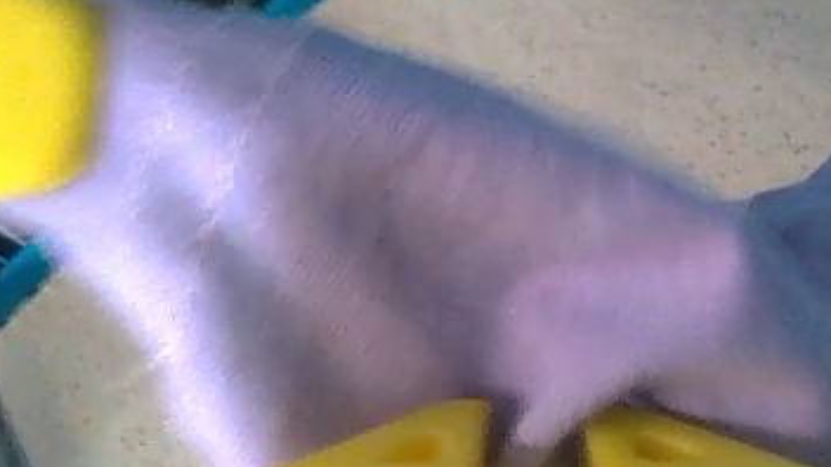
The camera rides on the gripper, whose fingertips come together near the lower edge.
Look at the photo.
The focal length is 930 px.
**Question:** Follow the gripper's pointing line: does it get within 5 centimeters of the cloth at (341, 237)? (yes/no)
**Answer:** yes

